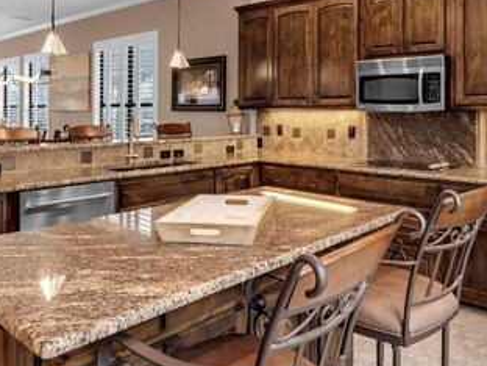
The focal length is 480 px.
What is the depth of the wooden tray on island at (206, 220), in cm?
147.9
